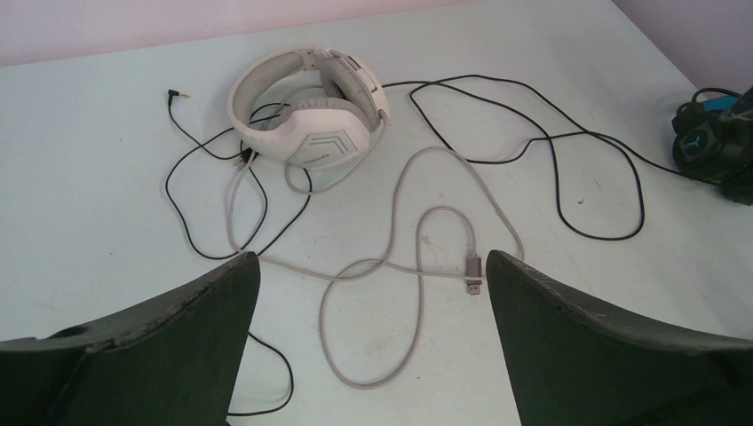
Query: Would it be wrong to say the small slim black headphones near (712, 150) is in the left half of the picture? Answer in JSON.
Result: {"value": "yes"}
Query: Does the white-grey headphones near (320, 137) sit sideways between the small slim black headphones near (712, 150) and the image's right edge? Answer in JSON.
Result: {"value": "no"}
